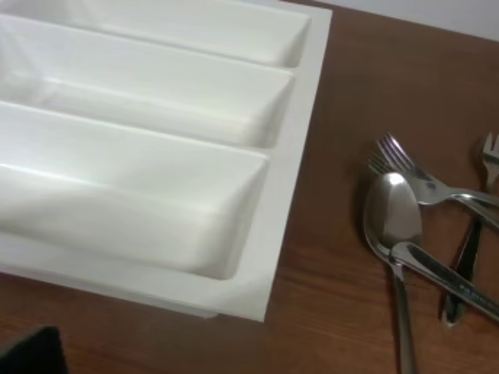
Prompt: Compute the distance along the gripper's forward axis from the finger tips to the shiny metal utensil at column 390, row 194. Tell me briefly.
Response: I'd say 20.0 cm.

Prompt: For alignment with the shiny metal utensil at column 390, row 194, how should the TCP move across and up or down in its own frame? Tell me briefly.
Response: Shift 6.7 cm to the right and 6.5 cm down.

